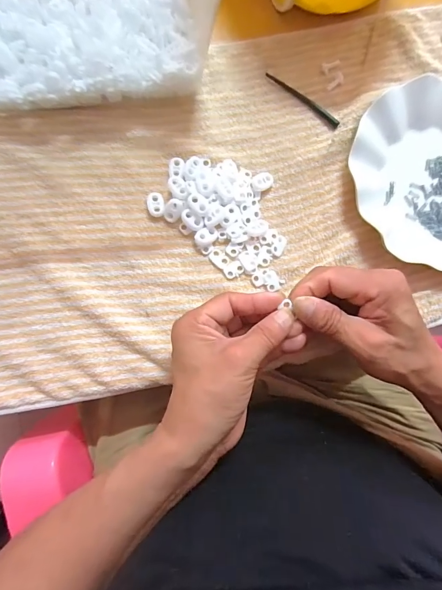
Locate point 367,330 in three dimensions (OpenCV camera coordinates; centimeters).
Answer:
(10.4, 2.5, 24.6)

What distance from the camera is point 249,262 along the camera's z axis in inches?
12.50

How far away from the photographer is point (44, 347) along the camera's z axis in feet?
0.977

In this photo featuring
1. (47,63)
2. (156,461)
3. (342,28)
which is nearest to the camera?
(156,461)

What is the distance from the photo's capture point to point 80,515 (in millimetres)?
234

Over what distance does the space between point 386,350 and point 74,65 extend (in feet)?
1.097

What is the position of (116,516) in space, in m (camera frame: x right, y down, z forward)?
(-0.070, 0.149, 0.232)

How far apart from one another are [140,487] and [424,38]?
1.618 ft

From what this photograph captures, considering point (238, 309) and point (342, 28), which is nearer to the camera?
point (238, 309)

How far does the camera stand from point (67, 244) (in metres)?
0.309

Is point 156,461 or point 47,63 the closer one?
point 156,461

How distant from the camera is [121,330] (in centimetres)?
29.9

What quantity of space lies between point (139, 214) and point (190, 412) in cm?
18.6

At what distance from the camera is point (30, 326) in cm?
29.8

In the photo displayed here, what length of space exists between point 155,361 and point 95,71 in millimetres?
249

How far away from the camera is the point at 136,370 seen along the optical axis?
0.303 m

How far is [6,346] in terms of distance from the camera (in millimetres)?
295

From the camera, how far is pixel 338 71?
13.58 inches

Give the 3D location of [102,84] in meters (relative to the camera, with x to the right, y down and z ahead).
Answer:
(-0.100, -0.177, 0.291)

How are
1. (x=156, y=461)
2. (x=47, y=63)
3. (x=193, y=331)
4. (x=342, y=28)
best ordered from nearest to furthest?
(x=156, y=461), (x=193, y=331), (x=47, y=63), (x=342, y=28)

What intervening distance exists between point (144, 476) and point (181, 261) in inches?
6.92

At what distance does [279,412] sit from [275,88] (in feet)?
1.049

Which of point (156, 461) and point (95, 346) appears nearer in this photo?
point (156, 461)
